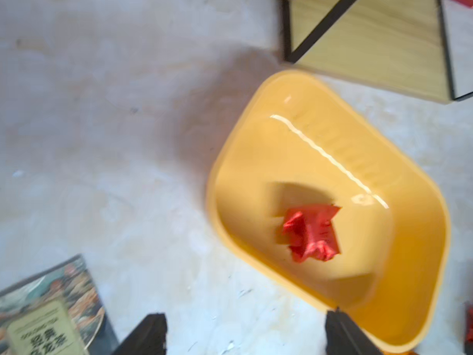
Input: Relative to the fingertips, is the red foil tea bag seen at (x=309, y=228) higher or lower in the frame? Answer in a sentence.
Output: In the frame, the red foil tea bag seen at (x=309, y=228) appears higher than the fingertips.
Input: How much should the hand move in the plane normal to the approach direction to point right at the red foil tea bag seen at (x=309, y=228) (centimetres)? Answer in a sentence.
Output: To line the gripper up with the red foil tea bag seen at (x=309, y=228) in its own frame, it should move 6.3 centimetres to the right and 6.5 centimetres down.
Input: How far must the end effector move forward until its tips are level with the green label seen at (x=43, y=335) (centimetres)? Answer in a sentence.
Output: The approach-axis offset between the TCP and the green label seen at (x=43, y=335) is 6.0 centimetres.
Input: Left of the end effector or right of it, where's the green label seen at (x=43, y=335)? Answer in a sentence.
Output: In the photo, the green label seen at (x=43, y=335) is found to the left of the gripper.
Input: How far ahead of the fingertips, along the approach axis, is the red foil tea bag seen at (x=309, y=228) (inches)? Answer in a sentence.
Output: The approach-axis offset between the TCP and the red foil tea bag seen at (x=309, y=228) is 5.5 inches.
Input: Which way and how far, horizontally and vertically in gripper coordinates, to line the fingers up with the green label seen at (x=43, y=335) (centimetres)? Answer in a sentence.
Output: To line the gripper up with the green label seen at (x=43, y=335) in its own frame, it should move 14.8 centimetres to the left and 9.6 centimetres down.
